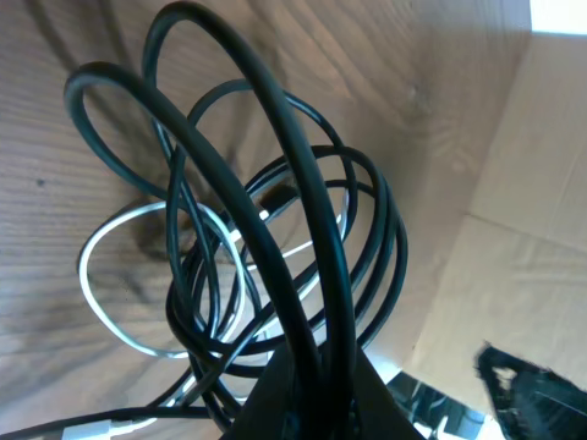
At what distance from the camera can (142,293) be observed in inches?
8.84

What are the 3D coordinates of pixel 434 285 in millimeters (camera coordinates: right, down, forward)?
(318, 147, 874)

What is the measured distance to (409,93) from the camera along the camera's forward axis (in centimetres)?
41.5

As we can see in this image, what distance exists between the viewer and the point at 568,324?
0.772 m

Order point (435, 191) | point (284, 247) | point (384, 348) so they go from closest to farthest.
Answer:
point (284, 247)
point (435, 191)
point (384, 348)

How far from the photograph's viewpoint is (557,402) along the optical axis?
229 millimetres

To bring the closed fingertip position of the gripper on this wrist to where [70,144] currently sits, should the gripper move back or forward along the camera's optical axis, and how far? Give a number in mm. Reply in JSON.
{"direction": "forward", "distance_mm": 72}

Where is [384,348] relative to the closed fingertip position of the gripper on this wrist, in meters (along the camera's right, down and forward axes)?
(0.161, 0.199, 0.613)

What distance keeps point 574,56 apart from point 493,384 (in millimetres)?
801

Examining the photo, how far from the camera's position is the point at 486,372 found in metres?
0.284

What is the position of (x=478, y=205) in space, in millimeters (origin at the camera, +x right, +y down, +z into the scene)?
(419, -32, 871)

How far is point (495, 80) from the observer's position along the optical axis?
699mm

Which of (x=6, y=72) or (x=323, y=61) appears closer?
(x=6, y=72)

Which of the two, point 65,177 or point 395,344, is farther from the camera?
point 395,344

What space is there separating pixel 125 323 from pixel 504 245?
83.1 centimetres

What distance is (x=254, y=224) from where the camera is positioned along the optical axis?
0.247ft

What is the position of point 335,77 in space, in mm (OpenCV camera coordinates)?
(32, -108, 300)

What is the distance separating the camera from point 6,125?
14.8cm

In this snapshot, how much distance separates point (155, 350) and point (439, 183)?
521 millimetres

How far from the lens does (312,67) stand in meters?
0.273

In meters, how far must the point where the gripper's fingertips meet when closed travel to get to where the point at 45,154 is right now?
0.135

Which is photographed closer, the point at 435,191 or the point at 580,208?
the point at 435,191

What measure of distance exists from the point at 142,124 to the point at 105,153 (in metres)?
0.027

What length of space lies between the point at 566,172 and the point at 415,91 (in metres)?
0.553

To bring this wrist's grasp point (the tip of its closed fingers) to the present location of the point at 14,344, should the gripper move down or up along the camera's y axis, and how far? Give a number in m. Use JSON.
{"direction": "down", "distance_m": 0.020}

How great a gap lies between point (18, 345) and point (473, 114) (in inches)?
26.67

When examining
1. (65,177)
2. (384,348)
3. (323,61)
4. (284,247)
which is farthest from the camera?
(384,348)
